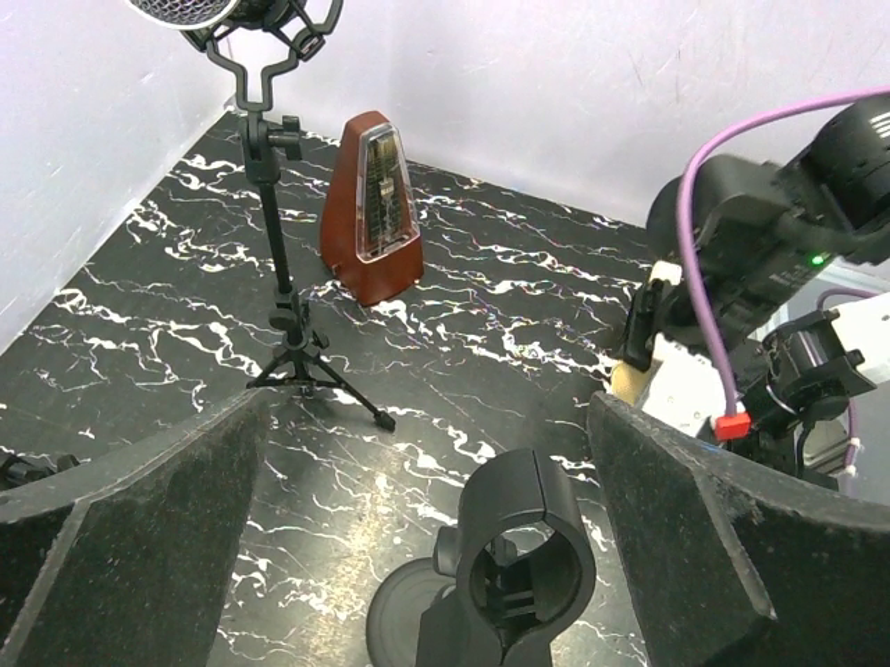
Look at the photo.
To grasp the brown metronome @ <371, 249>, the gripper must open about 0.103 m.
